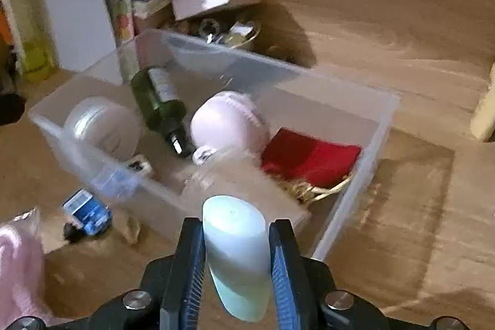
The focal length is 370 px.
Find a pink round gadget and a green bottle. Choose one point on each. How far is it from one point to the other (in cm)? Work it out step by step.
Pink round gadget: pixel (227, 120), depth ≈ 27.6 cm
Green bottle: pixel (161, 107), depth ≈ 32.0 cm
Difference across the image ≈ 6.1 cm
Depth difference = 32.0 - 27.6 = 4.4 cm
Straight-line distance = sqrt(difference across the image^2 + depth difference^2) = sqrt(6.1^2 + 4.4^2) = 7.5 cm
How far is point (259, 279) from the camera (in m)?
0.114
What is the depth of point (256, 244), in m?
0.109
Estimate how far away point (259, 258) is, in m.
0.111
